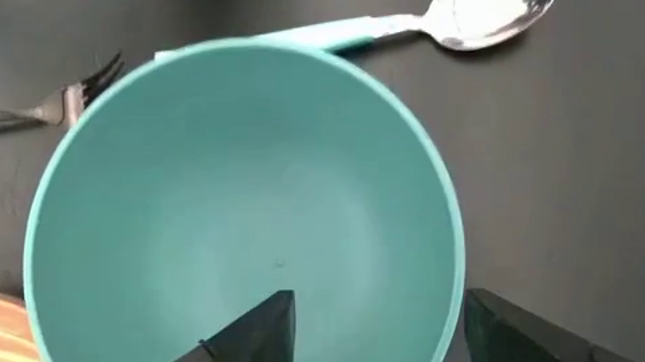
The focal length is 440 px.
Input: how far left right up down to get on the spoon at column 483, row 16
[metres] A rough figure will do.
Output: 0.06 m right and 0.08 m up.
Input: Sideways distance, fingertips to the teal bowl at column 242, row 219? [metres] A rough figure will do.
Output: 0.06 m left.
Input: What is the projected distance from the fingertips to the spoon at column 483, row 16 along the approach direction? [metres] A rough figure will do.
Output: Approx. 0.13 m.
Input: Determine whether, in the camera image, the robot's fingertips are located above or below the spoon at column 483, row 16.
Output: Below.
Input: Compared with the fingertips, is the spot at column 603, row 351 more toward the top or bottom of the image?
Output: Bottom.
